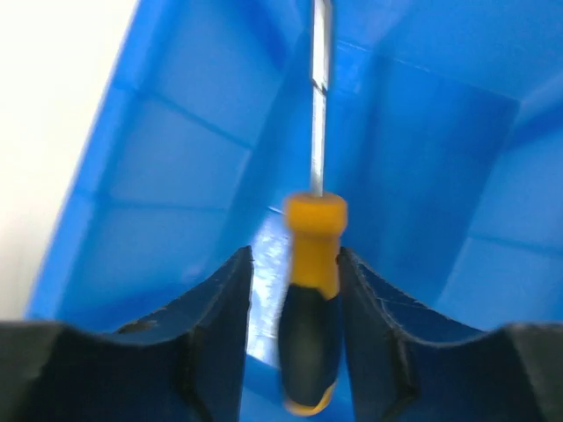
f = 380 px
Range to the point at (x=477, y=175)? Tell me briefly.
19.4 centimetres from the camera.
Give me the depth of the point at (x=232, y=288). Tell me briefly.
The depth is 10.3 centimetres.
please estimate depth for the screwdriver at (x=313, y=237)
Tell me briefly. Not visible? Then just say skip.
It's about 14.4 centimetres away.
